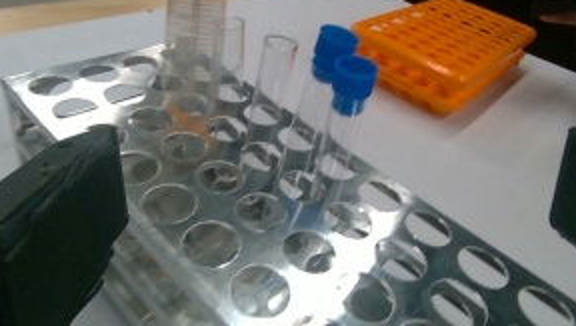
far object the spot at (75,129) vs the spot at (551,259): The spot at (551,259).
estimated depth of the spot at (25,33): 37.6 cm.
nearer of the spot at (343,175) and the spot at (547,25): The spot at (343,175).
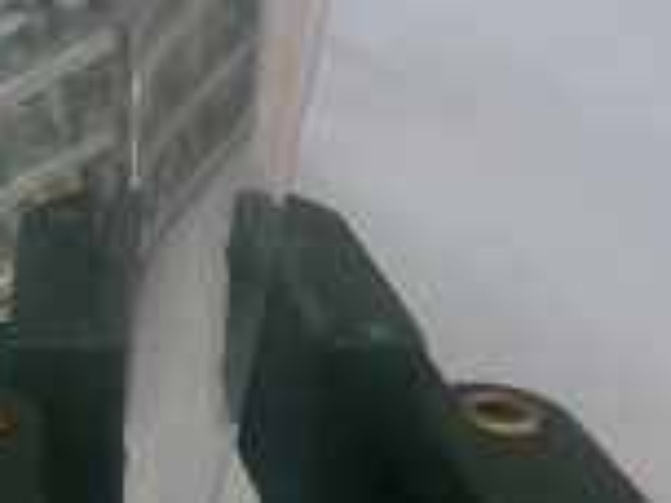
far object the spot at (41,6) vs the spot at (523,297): The spot at (523,297).
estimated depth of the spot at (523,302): 28.2 cm.
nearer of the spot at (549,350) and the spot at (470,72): The spot at (549,350).
